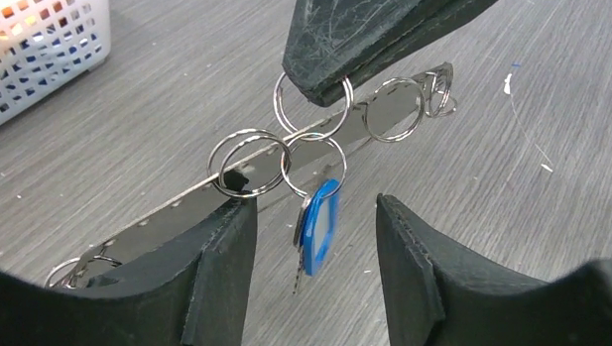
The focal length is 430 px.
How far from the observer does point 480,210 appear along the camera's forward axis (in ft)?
0.903

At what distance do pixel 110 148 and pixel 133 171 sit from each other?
0.100ft

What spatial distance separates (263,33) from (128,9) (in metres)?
0.146

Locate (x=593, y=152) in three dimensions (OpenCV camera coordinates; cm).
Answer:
(21.0, -1.5, 30.2)

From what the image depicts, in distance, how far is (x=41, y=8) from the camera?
11.27 inches

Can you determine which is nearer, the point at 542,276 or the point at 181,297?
the point at 181,297

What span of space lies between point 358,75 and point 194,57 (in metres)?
0.294

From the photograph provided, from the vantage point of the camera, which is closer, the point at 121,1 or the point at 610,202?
the point at 610,202

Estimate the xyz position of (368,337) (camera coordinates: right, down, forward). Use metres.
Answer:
(0.033, 0.087, 0.230)

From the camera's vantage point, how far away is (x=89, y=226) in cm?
27.6

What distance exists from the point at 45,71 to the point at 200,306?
1.030 feet

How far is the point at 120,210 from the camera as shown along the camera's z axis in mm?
283

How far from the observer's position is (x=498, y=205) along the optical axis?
27.7 centimetres

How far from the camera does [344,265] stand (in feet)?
0.837

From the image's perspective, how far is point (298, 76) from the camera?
111mm

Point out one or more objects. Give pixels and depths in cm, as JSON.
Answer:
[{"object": "keys", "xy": [319, 227], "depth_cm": 12.2}]

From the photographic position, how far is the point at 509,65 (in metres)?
0.364

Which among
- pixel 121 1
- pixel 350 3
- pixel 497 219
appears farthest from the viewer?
pixel 121 1
